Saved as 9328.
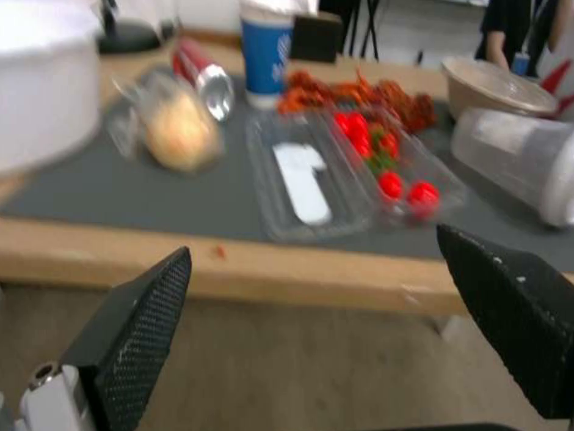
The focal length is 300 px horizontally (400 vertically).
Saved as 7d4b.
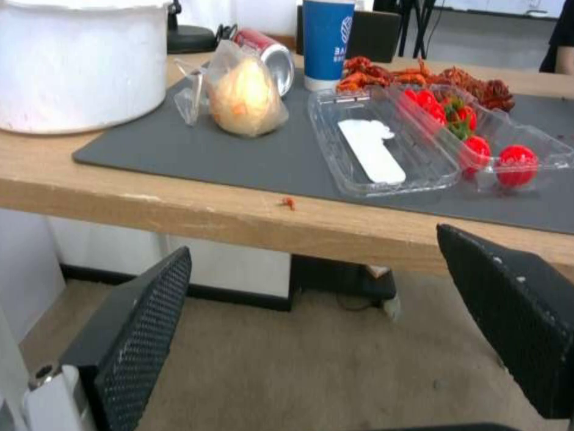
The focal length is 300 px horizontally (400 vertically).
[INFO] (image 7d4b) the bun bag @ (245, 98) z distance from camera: 304mm
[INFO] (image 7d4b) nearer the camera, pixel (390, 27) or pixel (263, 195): pixel (263, 195)
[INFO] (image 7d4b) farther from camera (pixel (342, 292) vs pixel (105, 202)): pixel (342, 292)
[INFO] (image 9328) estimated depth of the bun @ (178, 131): 311mm
